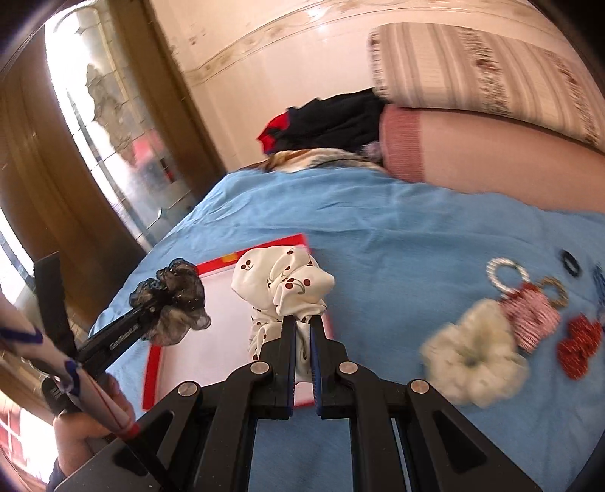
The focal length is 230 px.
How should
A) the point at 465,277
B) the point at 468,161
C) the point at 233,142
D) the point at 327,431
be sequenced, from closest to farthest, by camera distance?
the point at 327,431
the point at 465,277
the point at 468,161
the point at 233,142

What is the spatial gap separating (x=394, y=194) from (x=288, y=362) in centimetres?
44.6

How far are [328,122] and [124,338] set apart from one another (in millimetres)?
697

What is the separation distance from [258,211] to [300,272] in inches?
16.87

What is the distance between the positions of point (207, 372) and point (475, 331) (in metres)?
0.32

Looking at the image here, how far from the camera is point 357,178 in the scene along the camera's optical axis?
502 mm

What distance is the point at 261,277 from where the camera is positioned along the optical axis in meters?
0.15

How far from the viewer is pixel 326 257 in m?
0.36

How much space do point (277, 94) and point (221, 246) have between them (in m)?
0.71

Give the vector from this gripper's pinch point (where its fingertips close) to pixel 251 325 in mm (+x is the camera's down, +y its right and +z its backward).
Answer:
(49, -64, -168)

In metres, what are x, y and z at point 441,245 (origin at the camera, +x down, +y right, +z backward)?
(-0.024, 0.214, -0.302)

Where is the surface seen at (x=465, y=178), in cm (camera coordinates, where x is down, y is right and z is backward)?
(-18.3, 36.9, -39.2)

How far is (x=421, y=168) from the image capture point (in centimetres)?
44.8

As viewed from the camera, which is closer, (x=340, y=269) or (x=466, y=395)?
(x=466, y=395)

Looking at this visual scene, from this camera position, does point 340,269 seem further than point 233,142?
No

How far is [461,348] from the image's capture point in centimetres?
17.4

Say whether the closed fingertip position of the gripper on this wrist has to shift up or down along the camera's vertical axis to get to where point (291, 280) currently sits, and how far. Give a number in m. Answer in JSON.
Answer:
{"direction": "up", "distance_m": 0.025}

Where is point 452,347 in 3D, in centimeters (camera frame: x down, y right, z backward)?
(8.4, 15.0, -17.8)

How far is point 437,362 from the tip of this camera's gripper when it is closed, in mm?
150

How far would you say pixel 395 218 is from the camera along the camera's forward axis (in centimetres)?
37.7

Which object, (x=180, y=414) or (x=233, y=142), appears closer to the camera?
(x=180, y=414)

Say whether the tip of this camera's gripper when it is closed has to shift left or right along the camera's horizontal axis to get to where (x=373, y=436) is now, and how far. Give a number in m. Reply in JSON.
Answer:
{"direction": "right", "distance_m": 0.019}

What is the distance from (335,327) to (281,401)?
8.30 inches

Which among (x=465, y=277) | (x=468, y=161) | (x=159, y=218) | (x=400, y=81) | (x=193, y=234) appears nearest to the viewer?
(x=465, y=277)

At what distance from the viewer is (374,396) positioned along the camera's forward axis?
2.43 inches

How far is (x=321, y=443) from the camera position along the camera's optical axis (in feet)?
0.57

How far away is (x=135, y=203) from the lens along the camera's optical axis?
780mm
